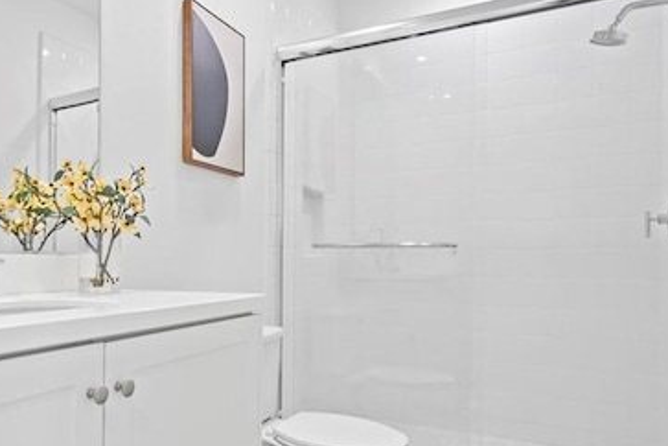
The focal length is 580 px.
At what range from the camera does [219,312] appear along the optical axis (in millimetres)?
1194

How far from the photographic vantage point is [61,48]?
1.44 m

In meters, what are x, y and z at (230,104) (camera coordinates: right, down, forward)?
(-0.40, -0.45, 2.18)

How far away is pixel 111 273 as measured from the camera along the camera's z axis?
1.55 m

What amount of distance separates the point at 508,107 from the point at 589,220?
623 millimetres

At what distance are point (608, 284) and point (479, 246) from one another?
54 cm

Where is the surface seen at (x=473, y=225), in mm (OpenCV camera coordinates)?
(637, 19, 2877)

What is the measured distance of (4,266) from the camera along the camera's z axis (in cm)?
129

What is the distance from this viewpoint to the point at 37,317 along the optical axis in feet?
2.67

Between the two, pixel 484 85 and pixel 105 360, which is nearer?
pixel 105 360

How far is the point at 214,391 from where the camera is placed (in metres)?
1.15

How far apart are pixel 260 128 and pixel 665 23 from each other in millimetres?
1652

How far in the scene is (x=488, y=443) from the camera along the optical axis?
269 cm

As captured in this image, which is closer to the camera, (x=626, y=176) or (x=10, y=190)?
(x=10, y=190)

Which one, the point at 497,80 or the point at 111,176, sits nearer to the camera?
the point at 111,176

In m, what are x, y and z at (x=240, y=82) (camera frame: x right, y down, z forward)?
(-0.37, -0.55, 2.25)

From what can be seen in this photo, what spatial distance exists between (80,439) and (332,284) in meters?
2.05

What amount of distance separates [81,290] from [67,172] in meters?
0.31

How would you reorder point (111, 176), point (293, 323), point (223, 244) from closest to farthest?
1. point (111, 176)
2. point (223, 244)
3. point (293, 323)

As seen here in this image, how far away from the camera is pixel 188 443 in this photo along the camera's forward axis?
3.49 ft

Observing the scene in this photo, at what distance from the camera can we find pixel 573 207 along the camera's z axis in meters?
2.82

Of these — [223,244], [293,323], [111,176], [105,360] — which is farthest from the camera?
[293,323]

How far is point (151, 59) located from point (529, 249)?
1.93 meters
